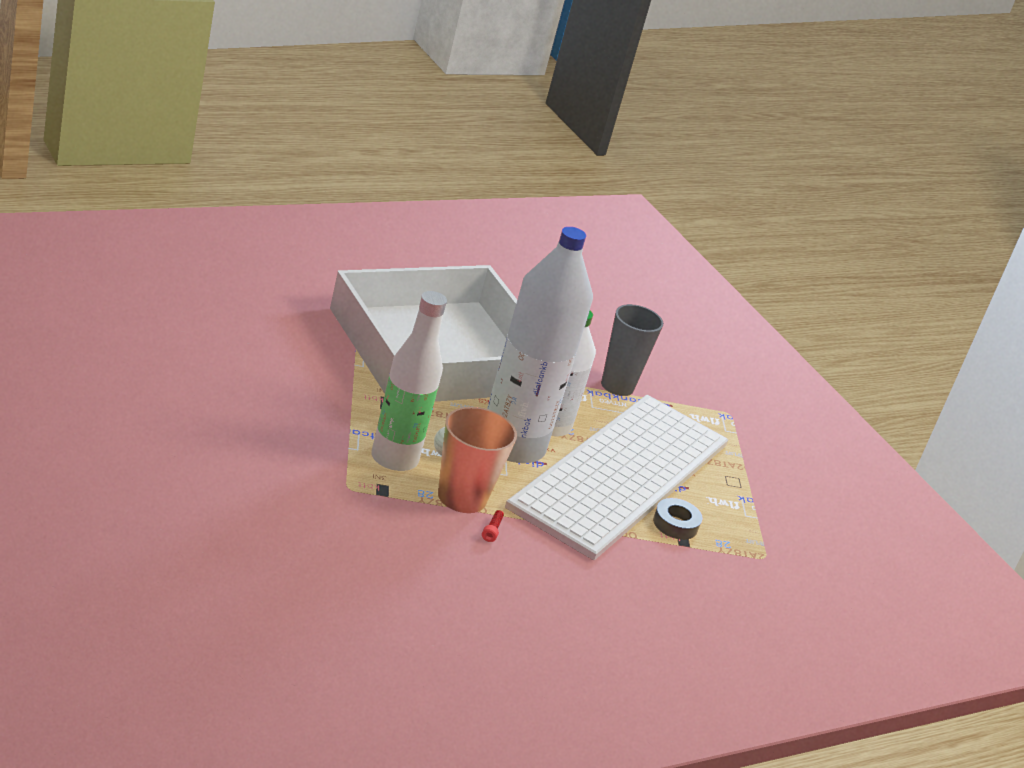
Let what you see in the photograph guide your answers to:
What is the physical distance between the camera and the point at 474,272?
248.1 centimetres

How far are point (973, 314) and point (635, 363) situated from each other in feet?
8.312

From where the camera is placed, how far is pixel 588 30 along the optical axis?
193.53 inches

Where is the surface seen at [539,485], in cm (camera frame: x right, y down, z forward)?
(3.4, 12.4, 215.6)

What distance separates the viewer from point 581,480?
218.6 centimetres

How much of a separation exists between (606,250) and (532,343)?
2.159ft

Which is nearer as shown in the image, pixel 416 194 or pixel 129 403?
pixel 129 403

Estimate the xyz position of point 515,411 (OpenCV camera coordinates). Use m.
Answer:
(0.004, 0.034, 2.175)

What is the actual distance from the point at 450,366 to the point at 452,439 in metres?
0.230

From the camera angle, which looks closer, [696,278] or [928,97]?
[696,278]

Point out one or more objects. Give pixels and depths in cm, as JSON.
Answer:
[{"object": "bottle", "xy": [411, 390], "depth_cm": 207.8}, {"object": "cup", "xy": [473, 457], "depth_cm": 204.5}]

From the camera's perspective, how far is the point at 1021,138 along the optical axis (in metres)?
5.835

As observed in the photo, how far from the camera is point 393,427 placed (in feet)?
6.922

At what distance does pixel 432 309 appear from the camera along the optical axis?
2034mm

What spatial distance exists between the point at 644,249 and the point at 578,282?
0.705 metres

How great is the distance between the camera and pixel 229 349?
7.462 ft

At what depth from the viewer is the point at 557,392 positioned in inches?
85.48

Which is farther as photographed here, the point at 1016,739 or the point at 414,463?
the point at 1016,739
